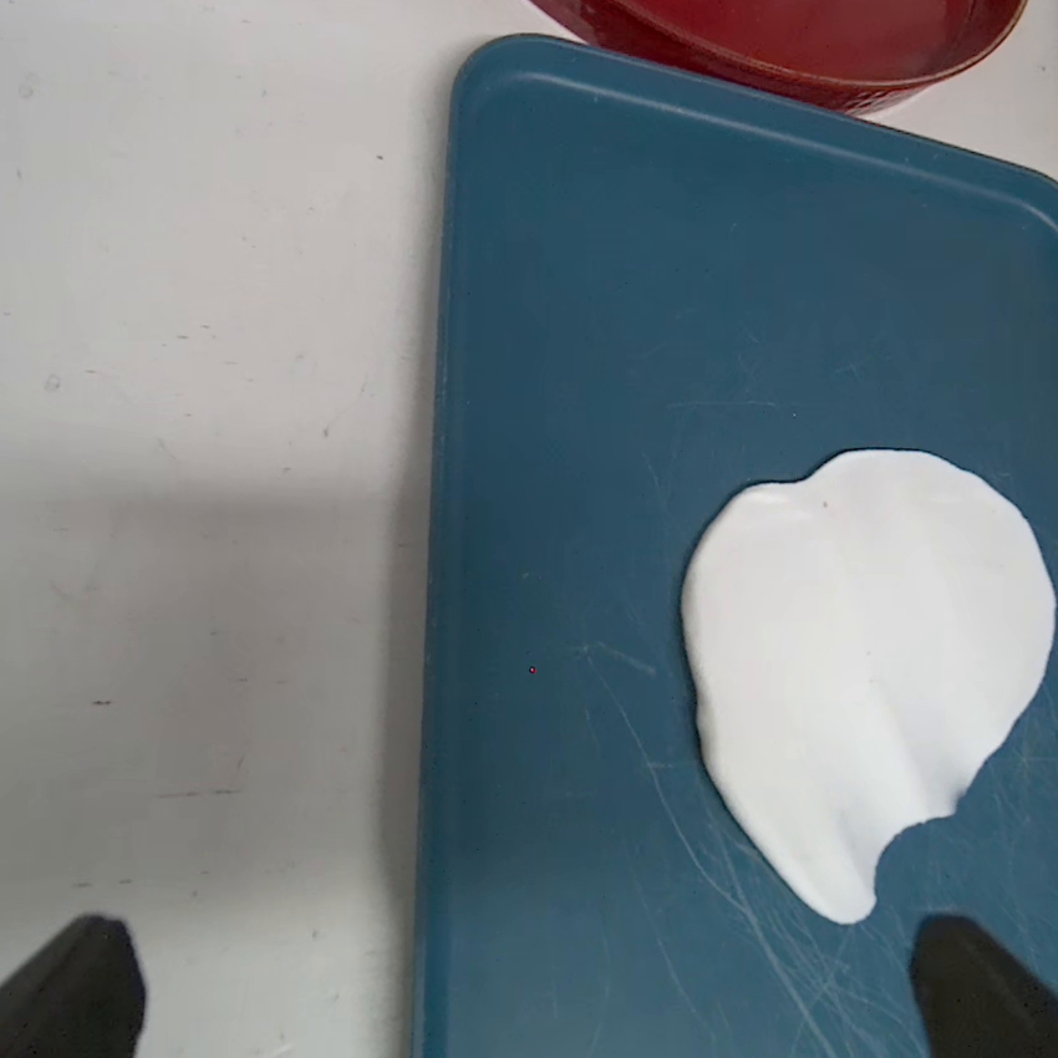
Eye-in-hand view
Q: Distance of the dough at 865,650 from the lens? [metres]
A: 0.238 m.
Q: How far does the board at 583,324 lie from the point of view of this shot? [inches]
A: 9.9 in.
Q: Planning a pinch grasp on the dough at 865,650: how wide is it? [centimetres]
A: 10.1 cm.
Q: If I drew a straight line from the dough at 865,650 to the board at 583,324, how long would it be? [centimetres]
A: 11.9 cm.
